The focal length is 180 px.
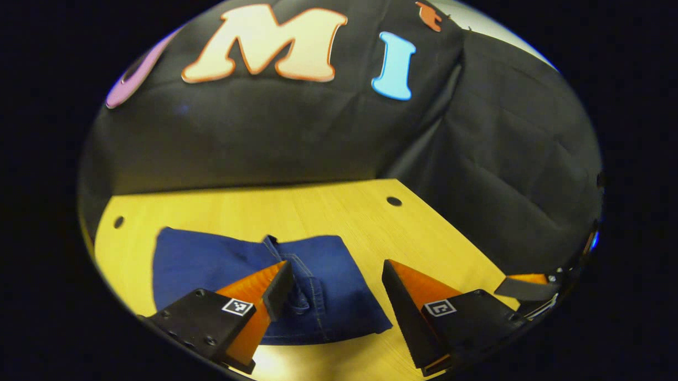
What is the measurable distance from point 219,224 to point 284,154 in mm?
238

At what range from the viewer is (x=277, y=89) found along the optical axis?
290mm

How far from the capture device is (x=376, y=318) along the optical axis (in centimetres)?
18.1

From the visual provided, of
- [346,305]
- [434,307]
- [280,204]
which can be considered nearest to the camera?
[434,307]

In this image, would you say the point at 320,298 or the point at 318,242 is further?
the point at 318,242

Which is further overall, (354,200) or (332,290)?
(354,200)

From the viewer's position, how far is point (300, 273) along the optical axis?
24.0 centimetres

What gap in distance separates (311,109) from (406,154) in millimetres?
429

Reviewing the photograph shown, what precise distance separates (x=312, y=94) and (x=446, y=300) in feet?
1.363

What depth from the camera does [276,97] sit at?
0.299 metres

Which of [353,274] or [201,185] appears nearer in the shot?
[353,274]

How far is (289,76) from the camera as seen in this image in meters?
0.279

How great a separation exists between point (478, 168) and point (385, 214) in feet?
1.743

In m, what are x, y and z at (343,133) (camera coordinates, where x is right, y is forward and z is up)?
(0.012, 0.425, 0.164)

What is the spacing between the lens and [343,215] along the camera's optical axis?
1.387 feet

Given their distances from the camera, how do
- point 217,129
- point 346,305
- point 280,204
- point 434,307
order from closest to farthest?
point 434,307 < point 346,305 < point 217,129 < point 280,204

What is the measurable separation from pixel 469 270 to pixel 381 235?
0.243 meters

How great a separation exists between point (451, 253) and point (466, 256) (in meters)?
0.050

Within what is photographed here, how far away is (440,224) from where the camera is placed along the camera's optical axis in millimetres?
441

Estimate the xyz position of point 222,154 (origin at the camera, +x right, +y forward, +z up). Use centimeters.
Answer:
(-26.2, 33.2, 9.3)

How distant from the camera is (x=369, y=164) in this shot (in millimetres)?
555

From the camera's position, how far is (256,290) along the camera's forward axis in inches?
3.36

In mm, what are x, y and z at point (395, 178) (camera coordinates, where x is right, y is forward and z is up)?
(224, 673, 54)
